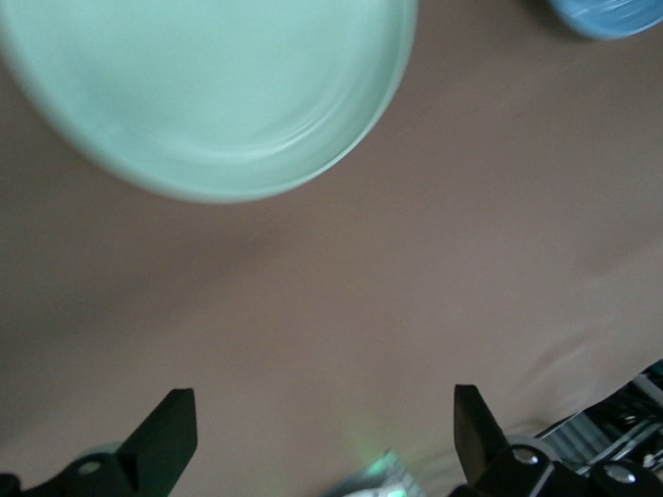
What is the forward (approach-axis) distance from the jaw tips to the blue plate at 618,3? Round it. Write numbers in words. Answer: Eighteen centimetres.
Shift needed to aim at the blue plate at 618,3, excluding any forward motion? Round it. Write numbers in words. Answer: Twenty centimetres to the right, twenty-two centimetres up.
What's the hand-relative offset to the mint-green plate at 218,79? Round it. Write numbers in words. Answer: Seven centimetres to the left, fourteen centimetres up, ten centimetres forward.
